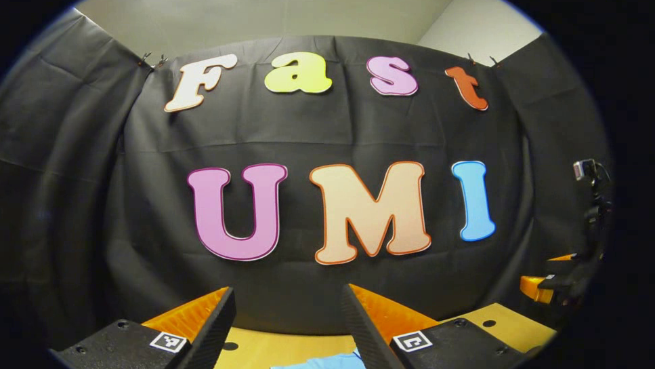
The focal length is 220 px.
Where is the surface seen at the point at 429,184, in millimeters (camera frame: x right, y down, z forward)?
(301, -5, 585)

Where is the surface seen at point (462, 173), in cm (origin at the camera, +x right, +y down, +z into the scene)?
(42.9, -4.5, 58.5)

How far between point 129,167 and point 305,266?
737mm

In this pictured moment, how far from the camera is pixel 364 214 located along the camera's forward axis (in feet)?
1.844

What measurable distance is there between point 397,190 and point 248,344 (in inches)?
26.27

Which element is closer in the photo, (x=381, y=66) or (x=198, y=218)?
(x=198, y=218)

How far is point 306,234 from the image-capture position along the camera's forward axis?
1.790ft

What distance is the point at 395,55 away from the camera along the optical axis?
73.8cm

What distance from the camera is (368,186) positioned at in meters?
0.579

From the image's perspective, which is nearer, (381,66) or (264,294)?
(264,294)

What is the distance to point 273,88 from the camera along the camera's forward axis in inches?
25.95

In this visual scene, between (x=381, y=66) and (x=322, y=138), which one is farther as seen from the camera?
(x=381, y=66)

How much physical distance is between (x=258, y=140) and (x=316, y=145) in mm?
172

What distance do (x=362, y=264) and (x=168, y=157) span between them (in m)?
0.719

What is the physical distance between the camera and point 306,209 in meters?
0.563

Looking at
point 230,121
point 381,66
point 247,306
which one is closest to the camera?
point 247,306

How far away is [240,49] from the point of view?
719 millimetres

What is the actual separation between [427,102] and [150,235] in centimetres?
107.1

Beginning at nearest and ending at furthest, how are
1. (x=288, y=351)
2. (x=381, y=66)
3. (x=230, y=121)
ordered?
(x=288, y=351) < (x=230, y=121) < (x=381, y=66)

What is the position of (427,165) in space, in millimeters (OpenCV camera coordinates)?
(303, -68, 600)

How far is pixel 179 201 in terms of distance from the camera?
54.6 cm

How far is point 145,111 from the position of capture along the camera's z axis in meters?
0.616

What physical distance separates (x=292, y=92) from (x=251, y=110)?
0.151 meters
